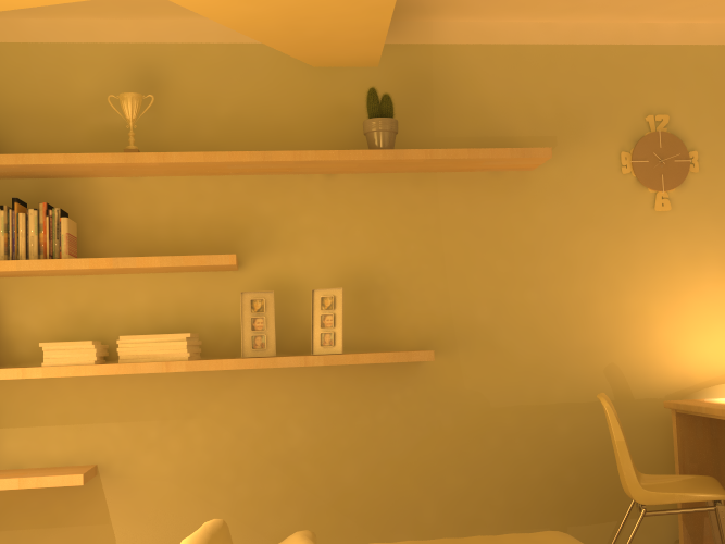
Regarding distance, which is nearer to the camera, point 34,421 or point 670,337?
point 34,421

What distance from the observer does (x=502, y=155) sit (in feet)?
12.7

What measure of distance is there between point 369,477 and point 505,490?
0.59 m

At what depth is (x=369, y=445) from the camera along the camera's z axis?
402 centimetres

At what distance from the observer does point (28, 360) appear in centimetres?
391

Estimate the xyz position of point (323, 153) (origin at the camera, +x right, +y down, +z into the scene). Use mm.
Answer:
(-153, -463, 3791)

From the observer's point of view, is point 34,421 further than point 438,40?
No

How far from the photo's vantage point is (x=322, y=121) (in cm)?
411

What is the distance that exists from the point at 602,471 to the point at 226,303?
1753mm

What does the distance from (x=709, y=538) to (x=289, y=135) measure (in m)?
2.43

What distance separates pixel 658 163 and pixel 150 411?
2419 mm

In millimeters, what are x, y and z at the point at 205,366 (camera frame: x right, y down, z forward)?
(-592, 356, 3682)

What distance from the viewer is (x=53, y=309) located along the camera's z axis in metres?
3.94

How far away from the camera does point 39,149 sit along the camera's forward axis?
3.98 metres

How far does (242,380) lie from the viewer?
13.1 feet

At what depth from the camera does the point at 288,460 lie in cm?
398

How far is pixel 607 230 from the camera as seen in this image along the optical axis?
4.19 metres

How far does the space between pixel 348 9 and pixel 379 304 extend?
130cm

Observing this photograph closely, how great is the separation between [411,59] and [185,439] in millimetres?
1861

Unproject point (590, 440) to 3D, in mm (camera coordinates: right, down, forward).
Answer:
(982, 722, 4112)
